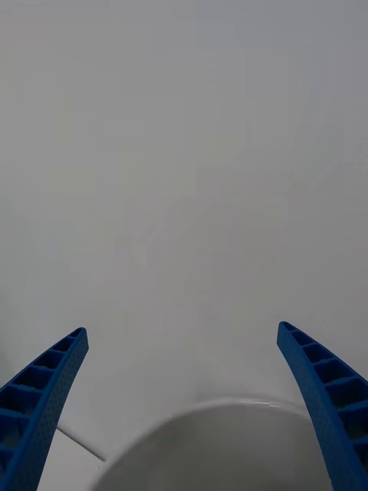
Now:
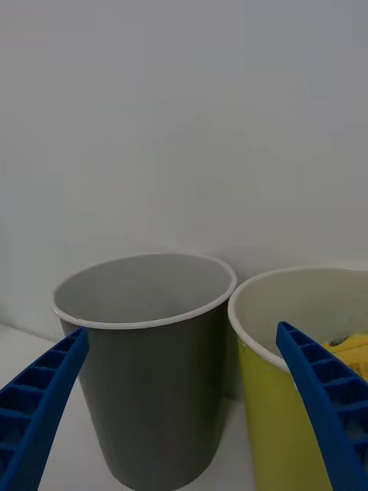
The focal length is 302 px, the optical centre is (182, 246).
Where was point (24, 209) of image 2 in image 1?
[30, 279]
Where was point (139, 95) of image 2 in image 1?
[198, 110]
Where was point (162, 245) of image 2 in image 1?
[246, 380]
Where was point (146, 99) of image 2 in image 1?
[211, 117]
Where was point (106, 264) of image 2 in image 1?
[150, 438]
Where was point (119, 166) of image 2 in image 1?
[162, 239]
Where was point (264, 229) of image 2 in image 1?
out of view
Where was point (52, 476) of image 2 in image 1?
out of view
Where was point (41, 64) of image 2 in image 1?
[24, 67]
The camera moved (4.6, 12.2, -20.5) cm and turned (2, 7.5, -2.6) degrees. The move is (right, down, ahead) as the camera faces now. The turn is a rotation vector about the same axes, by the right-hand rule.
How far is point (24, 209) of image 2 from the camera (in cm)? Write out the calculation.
Same point in image 1: (30, 279)
Lens distortion: small
With the camera's turn undone = (30, 279) rotated by (-2, -7.5, 2.6) degrees = (-26, 284)
Disparity in y = 284 - 209 = 75 px
Pixels from centre = 284 - 246 = 38 px
Depth = (focal length * move down - pixels from centre * move ahead) / disparity = (302 * 12.2 - 38 * (-20.5)) / 75 = (3684.4 - (-779)) / 75 = 4463.4 / 75 = 59.5 cm
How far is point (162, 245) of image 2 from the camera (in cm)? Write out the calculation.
Same point in image 1: (246, 380)
Lens distortion: small
With the camera's turn undone = (246, 380) rotated by (-2, -7.5, 2.6) degrees = (200, 392)
Disparity in y = 392 - 245 = 147 px
Pixels from centre = 392 - 246 = 146 px
Depth = (focal length * move down - pixels from centre * move ahead) / disparity = (302 * 12.2 - 146 * (-20.5)) / 147 = (3684.4 - (-2993)) / 147 = 6677.4 / 147 = 45.4 cm
